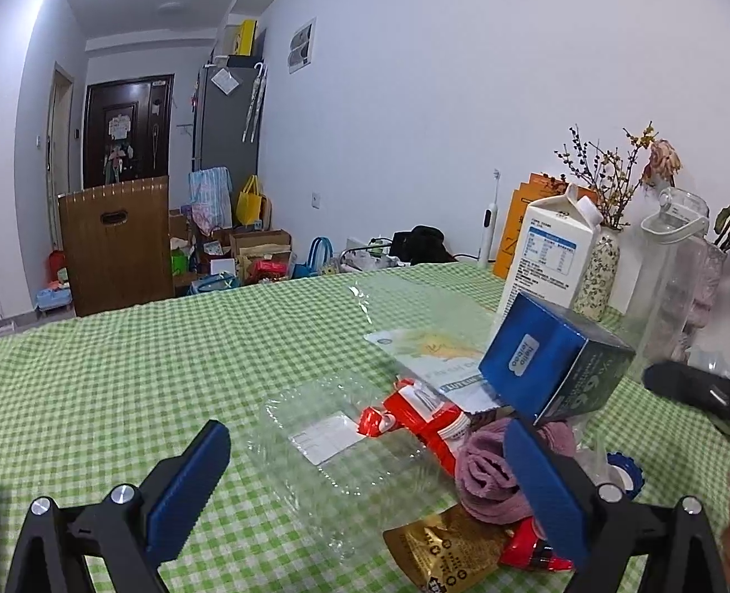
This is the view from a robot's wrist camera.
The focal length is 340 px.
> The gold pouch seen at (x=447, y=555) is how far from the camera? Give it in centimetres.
16.3 centimetres.
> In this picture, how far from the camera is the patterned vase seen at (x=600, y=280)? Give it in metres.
0.548 metres.
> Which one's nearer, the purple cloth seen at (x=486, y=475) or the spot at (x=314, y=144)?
The purple cloth seen at (x=486, y=475).
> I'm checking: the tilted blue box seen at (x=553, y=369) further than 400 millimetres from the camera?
No.
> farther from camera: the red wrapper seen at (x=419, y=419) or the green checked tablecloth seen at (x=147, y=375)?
The green checked tablecloth.
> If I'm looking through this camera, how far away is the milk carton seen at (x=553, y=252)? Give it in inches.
11.1 inches.
